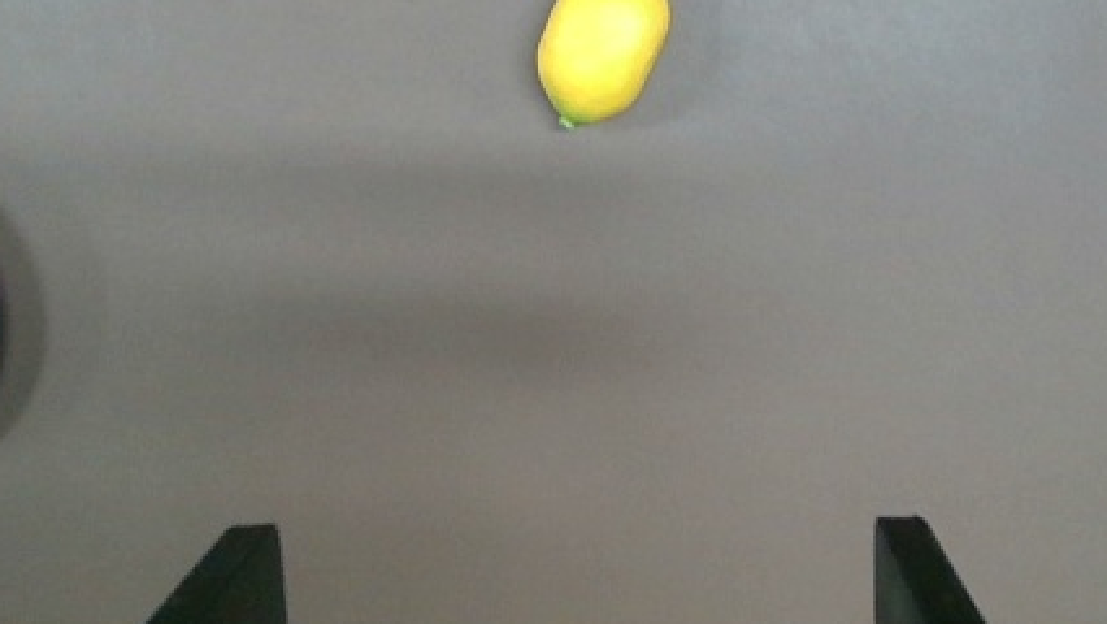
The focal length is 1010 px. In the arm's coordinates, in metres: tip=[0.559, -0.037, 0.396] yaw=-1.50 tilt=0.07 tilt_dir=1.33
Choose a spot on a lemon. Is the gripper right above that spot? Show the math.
Lemon: pixel (609, 19)
Going straight down, the gripper lands at: (666, 207)
Offset right in the picture ≈ -0.023 m
Offset up in the picture ≈ 0.100 m
Picture right, in the arm's axes = (cos(yaw), sin(yaw)) = (cos(-1.50), sin(-1.50)) = (0.071, -0.997)
Picture up, in the arm's axes = (-sin(yaw), cos(yaw)) = (0.997, 0.071)
Move = offset right * picture right + offset up * picture up = -0.023 * (0.071, -0.997) + 0.100 * (0.997, 0.071) = (0.098, 0.030) m
New position = tip + move = (0.559, -0.037) + (0.098, 0.030) = (0.657, -0.007) m
Length of the move = sqrt(0.098^2 + 0.030^2) = 0.102 m
Lined up (within 0.02 m)? 0.102 >= 0.02, so no
